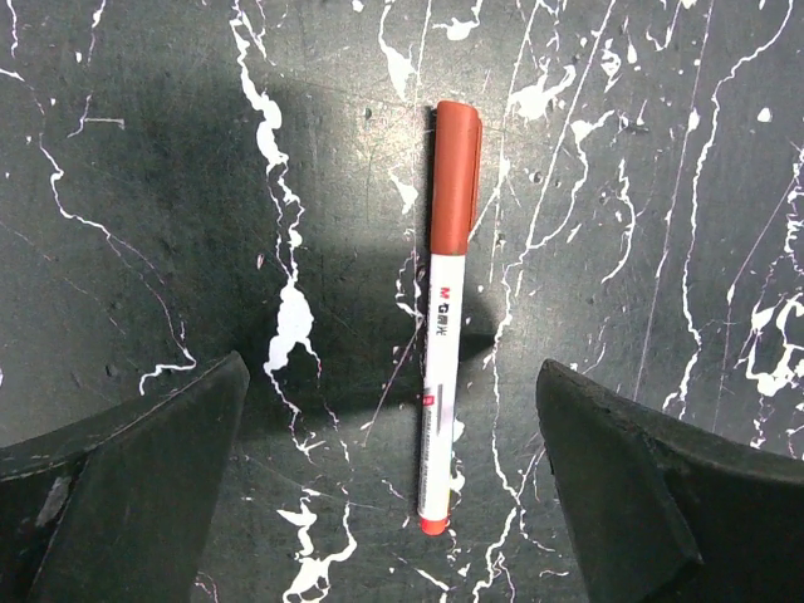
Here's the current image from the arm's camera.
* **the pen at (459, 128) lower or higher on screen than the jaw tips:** higher
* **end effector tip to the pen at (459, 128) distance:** 7.1 centimetres
